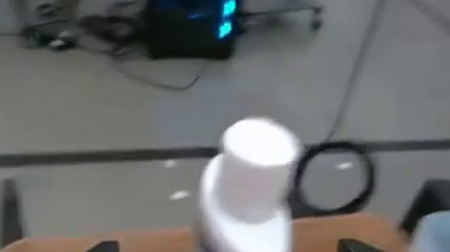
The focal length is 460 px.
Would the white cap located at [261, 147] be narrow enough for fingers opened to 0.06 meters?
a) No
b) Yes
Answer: b
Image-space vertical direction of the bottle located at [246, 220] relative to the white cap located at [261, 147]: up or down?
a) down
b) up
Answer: a
